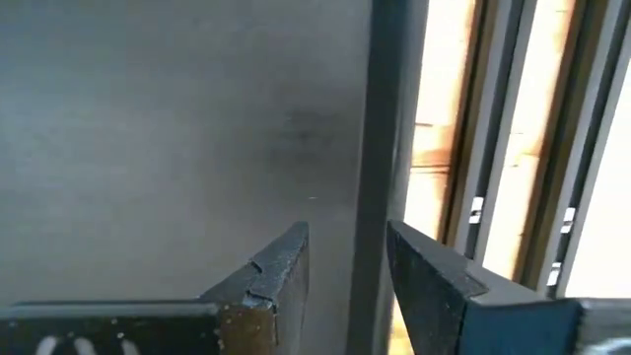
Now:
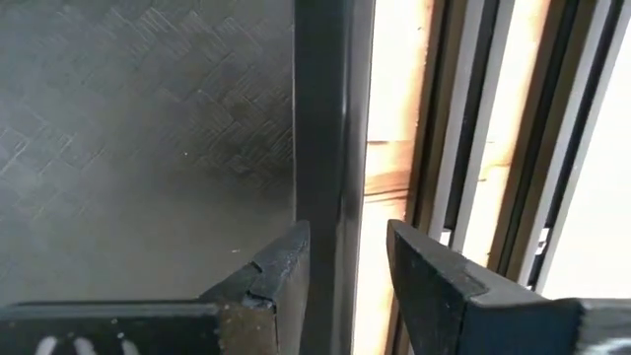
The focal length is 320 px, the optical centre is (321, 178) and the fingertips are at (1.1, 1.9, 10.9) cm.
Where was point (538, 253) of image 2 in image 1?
[565, 232]
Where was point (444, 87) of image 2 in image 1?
[478, 82]
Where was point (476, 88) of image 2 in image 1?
[503, 84]
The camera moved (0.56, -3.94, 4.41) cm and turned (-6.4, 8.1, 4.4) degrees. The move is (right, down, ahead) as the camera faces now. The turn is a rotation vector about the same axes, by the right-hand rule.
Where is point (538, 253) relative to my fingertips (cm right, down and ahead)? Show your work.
In image 1: (565, 232)
Lens distortion: small
Without the rotation = (565, 232) rotated by (6.4, -8.1, -4.4) degrees = (500, 177)
Shift in y = 177 - 253 = -76 px
Pixels from centre = 177 - 178 = -1 px
Depth = (focal length * move down - pixels from centre * move ahead) / shift = (320 * (-3.94) - (-1) * 4.41) / (-76) = (-1260.8 - (-4.41)) / (-76) = -1256.39 / (-76) = 16.5 cm
Right of the camera ~ 11.3 cm
Down from the camera ~ 4.0 cm
Offset = (right, down, depth) - fingertips = (11.3, 4.0, 16.5) - (1.1, 1.9, 10.9) = (10.2, 2.1, 5.6) cm
Is that point where the fingertips would close? no
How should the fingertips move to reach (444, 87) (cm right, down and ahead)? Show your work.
In image 1: (478, 82)
Lens distortion: small
Without the rotation = (478, 82) rotated by (6.4, -8.1, -4.4) degrees = (422, 38)
Shift in y = 38 - 87 = -49 px
Pixels from centre = 38 - 178 = -140 px
Depth = (focal length * move down - pixels from centre * move ahead) / shift = (320 * (-3.94) - (-140) * 4.41) / (-49) = (-1260.8 - (-617.4)) / (-49) = -643.4 / (-49) = 13.1 cm
Right of the camera = (x - centre x) * depth / focal length = (444 - 321) * 13.1 / 320 = 5.0 cm
Down from the camera = (y - centre y) * depth / focal length = (87 - 178) * 13.1 / 320 = -3.7 cm
Offset = (right, down, depth) - fingertips = (5.0, -3.7, 13.1) - (1.1, 1.9, 10.9) = (3.9, -5.6, 2.2) cm
Is that point where the fingertips would close? no
